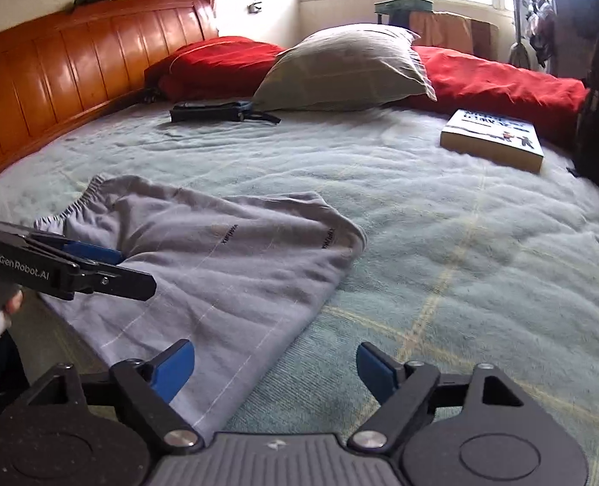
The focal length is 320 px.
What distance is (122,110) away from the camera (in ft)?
3.543

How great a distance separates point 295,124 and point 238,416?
1.823 ft

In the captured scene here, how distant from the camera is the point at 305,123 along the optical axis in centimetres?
59.8

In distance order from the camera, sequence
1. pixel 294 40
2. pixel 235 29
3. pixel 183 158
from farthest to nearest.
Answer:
1. pixel 294 40
2. pixel 235 29
3. pixel 183 158

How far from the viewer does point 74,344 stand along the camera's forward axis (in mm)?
187

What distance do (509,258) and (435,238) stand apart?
2.81 inches

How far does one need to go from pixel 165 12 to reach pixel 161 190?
4.756 feet

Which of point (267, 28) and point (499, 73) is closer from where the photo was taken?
point (499, 73)

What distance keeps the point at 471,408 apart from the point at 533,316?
0.179 meters

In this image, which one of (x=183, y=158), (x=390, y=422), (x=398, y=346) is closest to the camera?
(x=390, y=422)

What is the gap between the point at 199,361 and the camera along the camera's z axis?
171mm

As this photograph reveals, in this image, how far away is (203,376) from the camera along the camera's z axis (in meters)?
0.163

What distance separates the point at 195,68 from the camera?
0.932m

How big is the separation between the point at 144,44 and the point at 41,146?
0.658 m

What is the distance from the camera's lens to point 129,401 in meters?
0.063

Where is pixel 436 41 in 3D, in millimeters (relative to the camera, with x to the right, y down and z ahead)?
(753, -1102, 1362)

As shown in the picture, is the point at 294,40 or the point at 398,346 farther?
the point at 294,40

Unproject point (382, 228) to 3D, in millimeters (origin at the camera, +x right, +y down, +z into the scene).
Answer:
(73, -13, 277)

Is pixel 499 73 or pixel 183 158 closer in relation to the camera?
pixel 183 158

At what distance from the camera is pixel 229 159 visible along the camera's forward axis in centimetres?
44.6

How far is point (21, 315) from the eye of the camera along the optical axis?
0.213 metres

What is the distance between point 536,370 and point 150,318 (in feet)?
0.838

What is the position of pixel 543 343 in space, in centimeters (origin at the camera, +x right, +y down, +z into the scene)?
(16.6, 6.2, 16.1)
